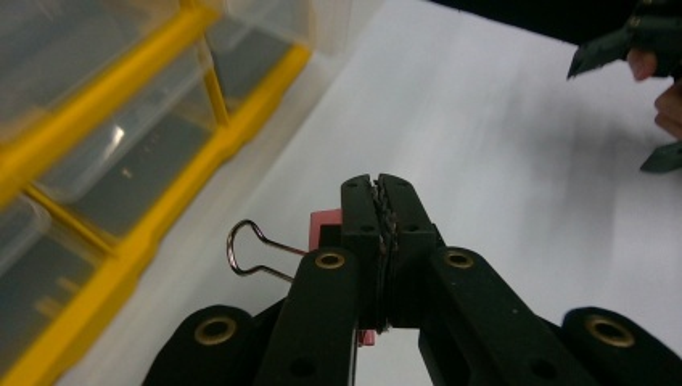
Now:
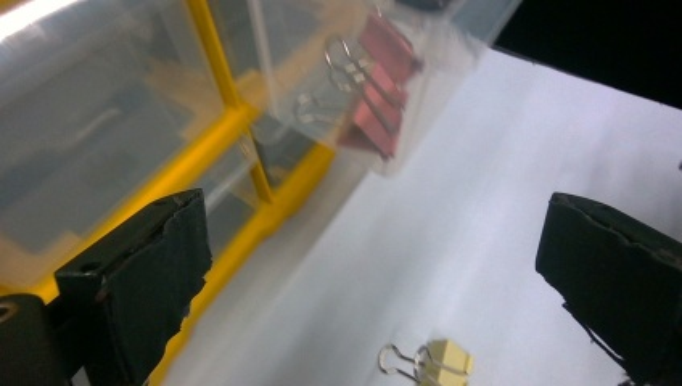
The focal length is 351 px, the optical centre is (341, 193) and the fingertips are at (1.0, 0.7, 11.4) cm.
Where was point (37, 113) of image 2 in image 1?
out of view
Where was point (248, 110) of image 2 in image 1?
[204, 12]
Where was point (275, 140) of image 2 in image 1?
[230, 50]
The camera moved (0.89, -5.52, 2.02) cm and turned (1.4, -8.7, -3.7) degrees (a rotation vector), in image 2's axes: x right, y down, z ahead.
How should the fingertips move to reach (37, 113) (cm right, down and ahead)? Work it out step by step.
Match in image 1: out of view, so can't triangulate
Depth by eye ≈ 10.7 cm
Right of the camera = (x - centre x) * depth / focal length = (37 - 341) * 10.7 / 351 = -9.3 cm
Down from the camera = (y - centre y) * depth / focal length = (113 - 193) * 10.7 / 351 = -2.4 cm
Offset = (right, down, depth) - fingertips = (-9.3, -2.4, 10.7) - (1.0, 0.7, 11.4) = (-10.3, -3.1, -0.7) cm
Between the fingers? no
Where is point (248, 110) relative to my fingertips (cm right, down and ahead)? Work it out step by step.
Match in image 1: (204, 12)
Lens distortion: small
Corrected for the turn = (204, 12) rotated by (-1.4, 8.7, 3.7) degrees = (274, 24)
Disparity in y = 24 - 110 = -86 px
Pixels from centre = 24 - 193 = -169 px
Depth = (focal length * move down - pixels from centre * move ahead) / disparity = (351 * (-5.52) - (-169) * 2.02) / (-86) = (-1937.52 - (-341.38)) / (-86) = -1596.14 / (-86) = 18.6 cm
Right of the camera = (x - centre x) * depth / focal length = (248 - 341) * 18.6 / 351 = -4.9 cm
Down from the camera = (y - centre y) * depth / focal length = (110 - 193) * 18.6 / 351 = -4.4 cm
Offset = (right, down, depth) - fingertips = (-4.9, -4.4, 18.6) - (1.0, 0.7, 11.4) = (-5.9, -5.1, 7.2) cm
Between the fingers? no
